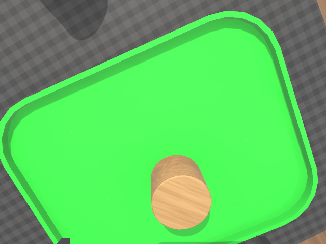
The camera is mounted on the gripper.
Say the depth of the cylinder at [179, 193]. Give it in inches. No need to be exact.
6 in
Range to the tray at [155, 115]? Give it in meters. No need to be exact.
0.18 m
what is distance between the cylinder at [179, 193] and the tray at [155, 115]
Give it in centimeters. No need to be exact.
5 cm
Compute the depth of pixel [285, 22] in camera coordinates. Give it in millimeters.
170 mm
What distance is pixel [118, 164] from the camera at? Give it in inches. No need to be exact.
7 in
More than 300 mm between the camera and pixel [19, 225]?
No
